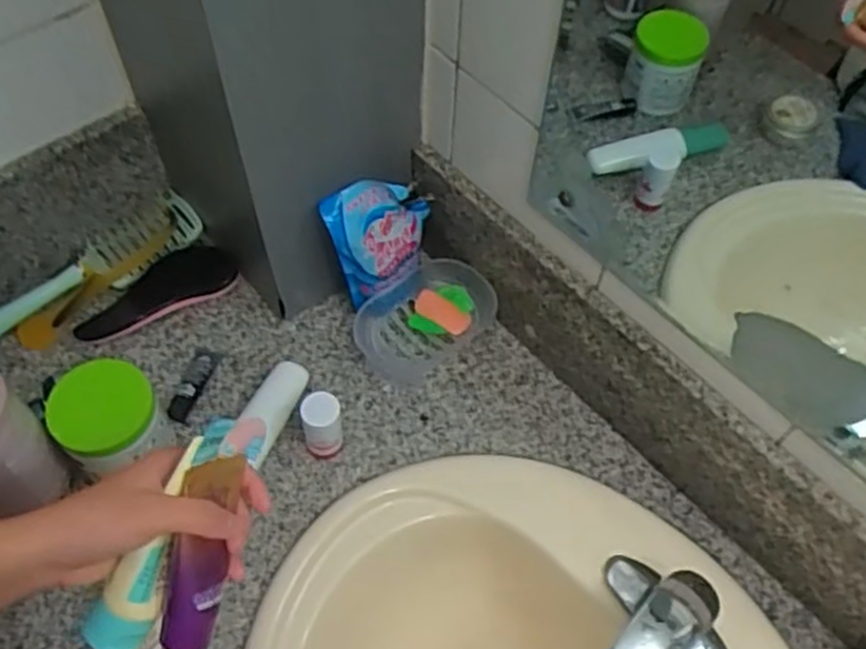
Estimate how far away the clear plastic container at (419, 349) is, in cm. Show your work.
Opposite edges: (366, 365), (481, 274)
Actual size ≈ 15.3 cm
Apparent size = √((481 − 366)² + (365 − 274)²) = 147 px
Focal length ≈ 780 px
Distance = focal length × actual size / apparent size = 780 × 15.3 / 147 = 81.2 cm
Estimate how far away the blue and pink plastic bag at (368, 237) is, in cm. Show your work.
Opposite edges: (358, 181), (358, 309)
Actual size ≈ 12.8 cm
Apparent size = 309 − 181 = 128 px
Distance = focal length × actual size / apparent size = 780 × 12.8 / 128 = 78.0 cm
